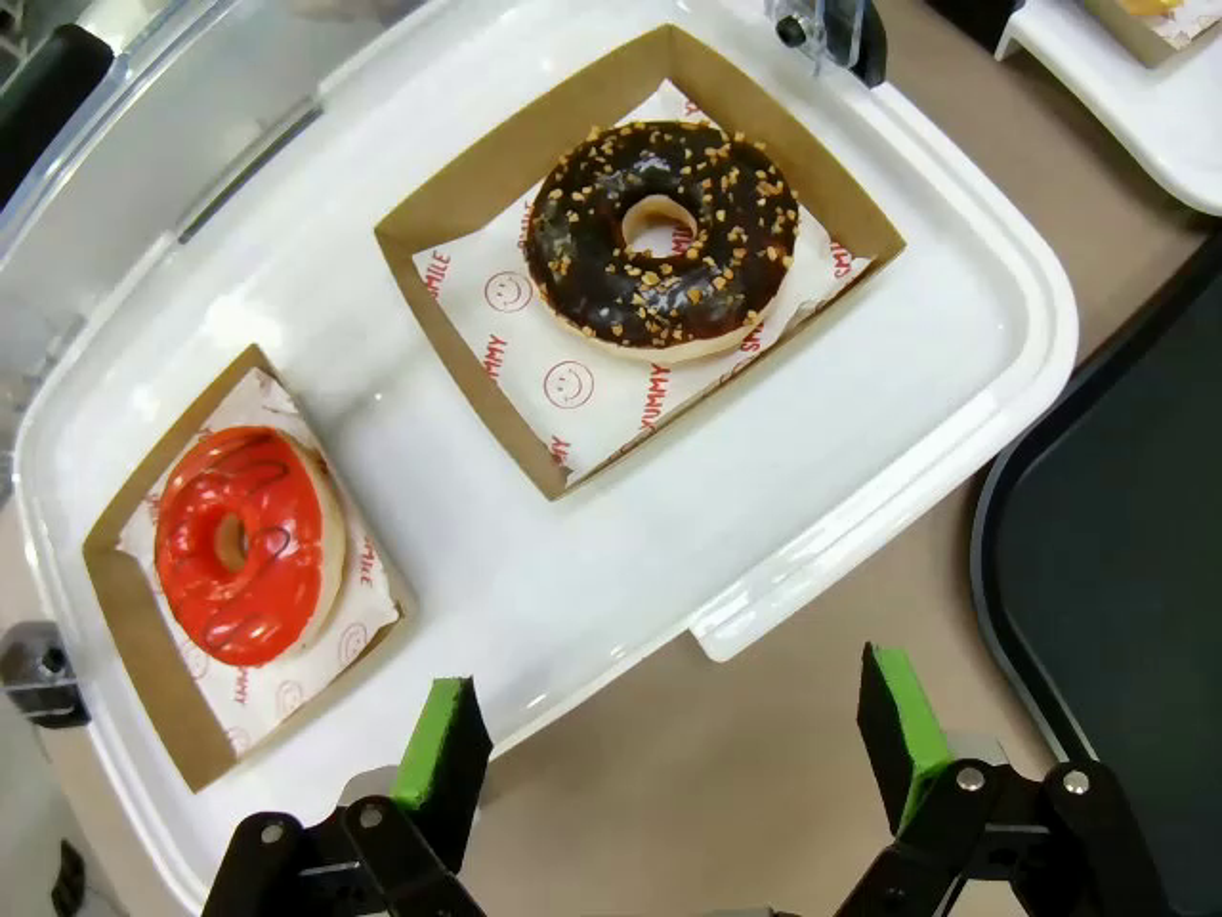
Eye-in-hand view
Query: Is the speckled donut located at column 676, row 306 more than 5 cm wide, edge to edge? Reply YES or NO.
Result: YES.
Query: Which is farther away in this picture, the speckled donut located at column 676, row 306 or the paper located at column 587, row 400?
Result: My answer is the paper.
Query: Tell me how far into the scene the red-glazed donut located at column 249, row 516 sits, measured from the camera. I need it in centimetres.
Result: It's about 23.8 cm away.
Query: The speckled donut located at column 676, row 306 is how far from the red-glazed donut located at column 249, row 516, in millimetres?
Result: Estimated: 174 mm.
